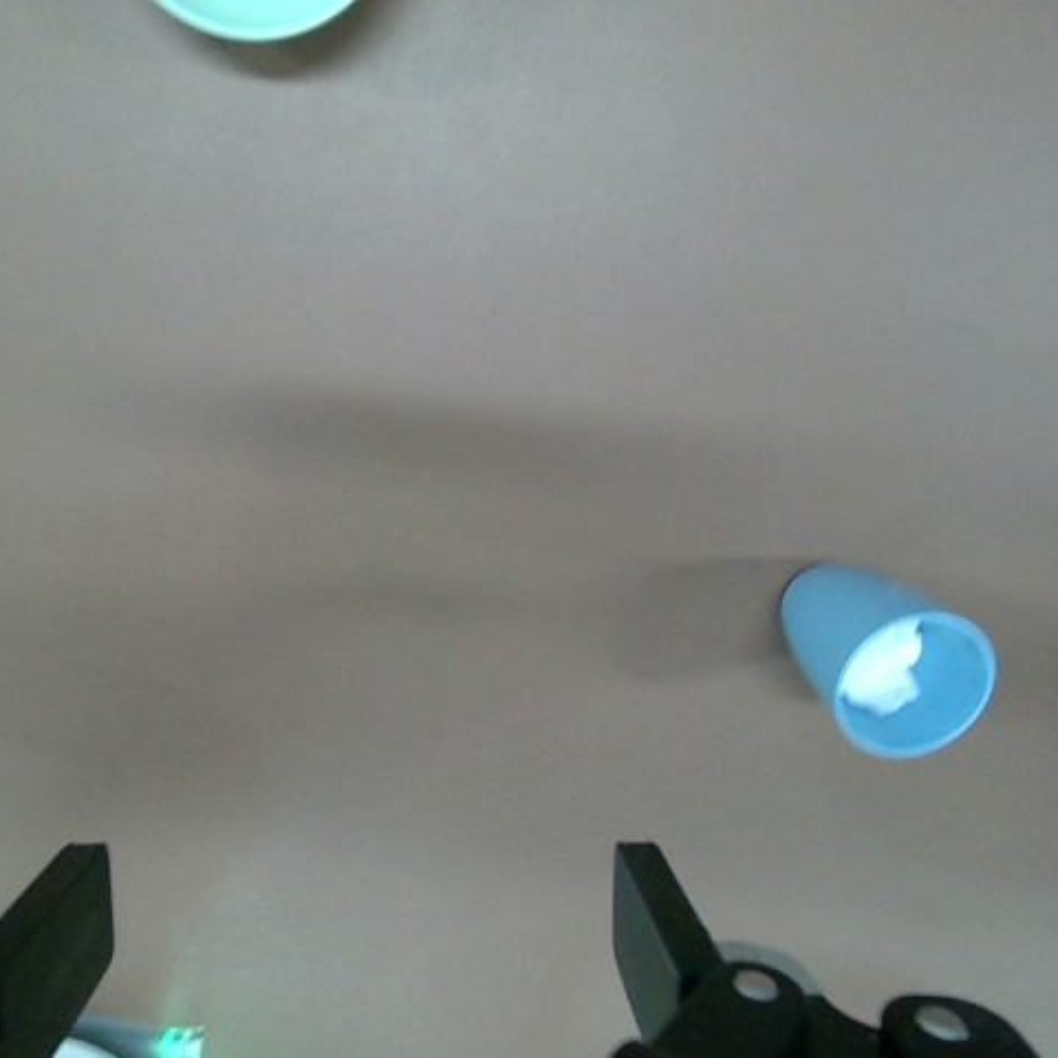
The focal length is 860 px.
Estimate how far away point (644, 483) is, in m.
0.492
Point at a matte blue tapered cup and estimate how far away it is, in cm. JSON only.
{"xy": [904, 671], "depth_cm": 46.4}
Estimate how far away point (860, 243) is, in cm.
44.9
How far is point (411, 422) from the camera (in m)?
0.479
